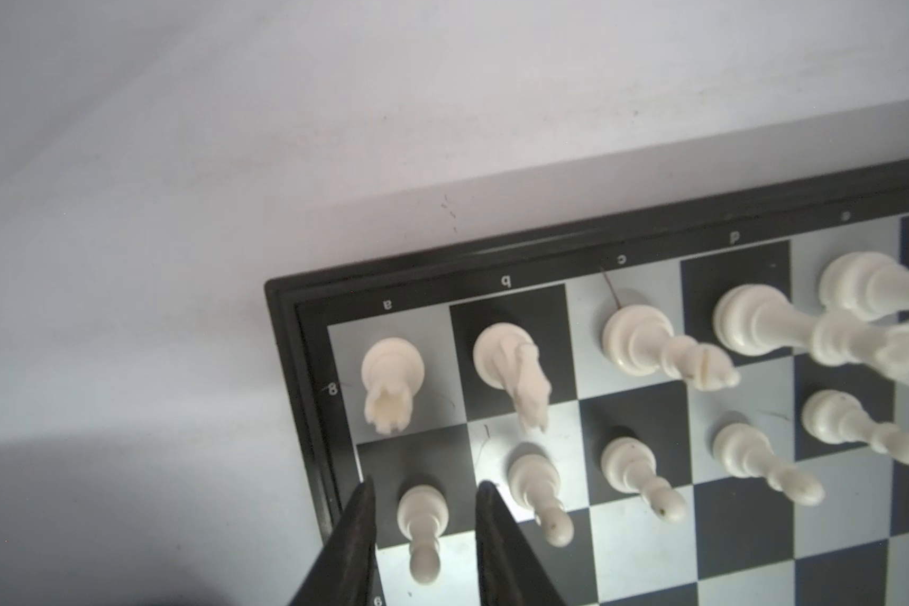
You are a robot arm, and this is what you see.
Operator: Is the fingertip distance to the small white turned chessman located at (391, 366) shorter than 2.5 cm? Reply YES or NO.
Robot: NO
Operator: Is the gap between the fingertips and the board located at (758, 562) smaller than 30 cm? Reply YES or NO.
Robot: YES
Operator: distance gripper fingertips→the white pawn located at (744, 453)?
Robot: 10.0 cm
